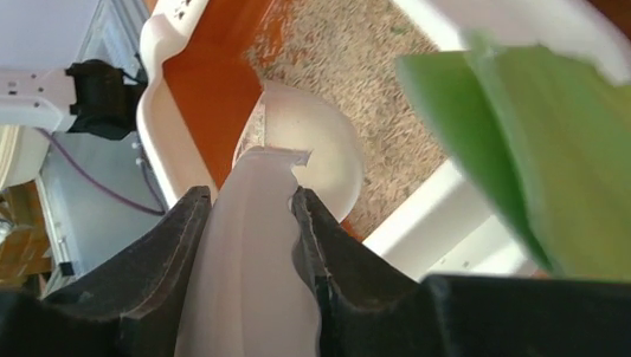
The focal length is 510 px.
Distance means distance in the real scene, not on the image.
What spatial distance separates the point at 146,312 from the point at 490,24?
0.20 metres

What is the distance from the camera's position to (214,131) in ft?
1.52

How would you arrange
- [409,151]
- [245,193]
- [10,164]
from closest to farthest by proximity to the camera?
1. [245,193]
2. [409,151]
3. [10,164]

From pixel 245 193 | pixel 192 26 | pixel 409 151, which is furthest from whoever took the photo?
pixel 192 26

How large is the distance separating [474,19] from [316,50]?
0.898 feet

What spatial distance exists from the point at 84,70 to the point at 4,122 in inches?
4.24

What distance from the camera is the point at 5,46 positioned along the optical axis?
81.1 centimetres

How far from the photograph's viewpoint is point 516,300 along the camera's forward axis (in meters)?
0.04

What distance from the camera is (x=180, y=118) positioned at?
452mm

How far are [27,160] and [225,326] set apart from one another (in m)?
1.10

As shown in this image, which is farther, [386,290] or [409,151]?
[409,151]

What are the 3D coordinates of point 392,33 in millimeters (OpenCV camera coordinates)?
(61, -118, 415)

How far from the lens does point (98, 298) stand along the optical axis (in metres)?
0.07

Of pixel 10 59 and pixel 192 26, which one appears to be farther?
pixel 10 59

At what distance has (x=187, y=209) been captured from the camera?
0.12 metres

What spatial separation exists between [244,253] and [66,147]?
3.229ft

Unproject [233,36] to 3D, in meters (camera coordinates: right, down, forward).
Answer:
(-0.089, -0.156, 0.540)

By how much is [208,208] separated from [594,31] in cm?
19.3

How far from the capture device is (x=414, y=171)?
1.339ft

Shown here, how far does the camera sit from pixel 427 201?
0.742ft

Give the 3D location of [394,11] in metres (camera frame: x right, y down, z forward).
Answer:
(0.063, -0.136, 0.415)

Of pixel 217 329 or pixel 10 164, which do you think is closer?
pixel 217 329

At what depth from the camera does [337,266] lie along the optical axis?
0.296 feet
